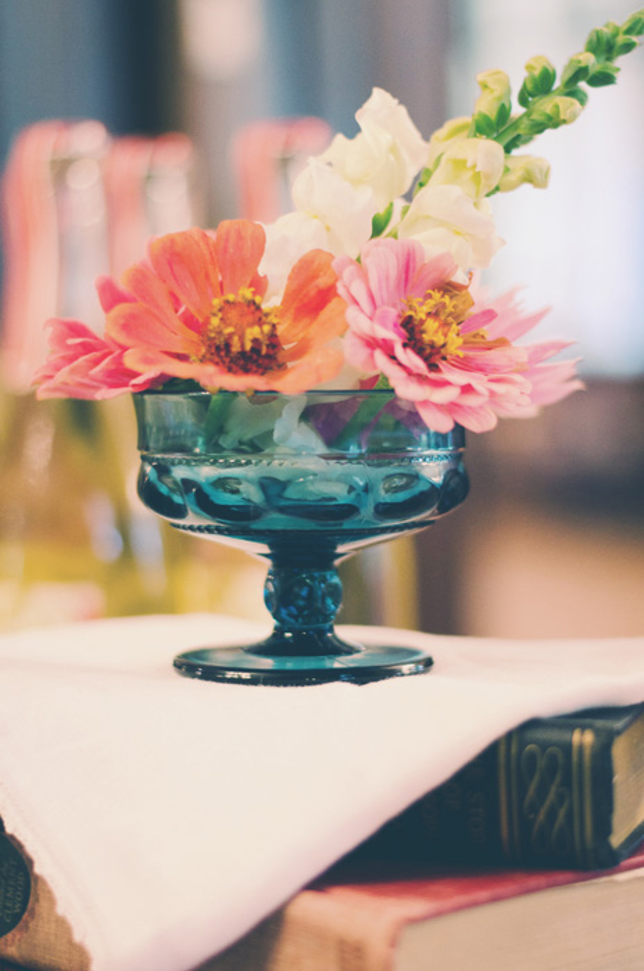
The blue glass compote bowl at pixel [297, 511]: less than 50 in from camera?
Yes
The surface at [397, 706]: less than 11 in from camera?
No
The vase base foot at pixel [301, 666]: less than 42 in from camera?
Yes
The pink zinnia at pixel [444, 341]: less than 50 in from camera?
Yes
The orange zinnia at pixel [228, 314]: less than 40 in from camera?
Yes
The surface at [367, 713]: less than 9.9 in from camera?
No
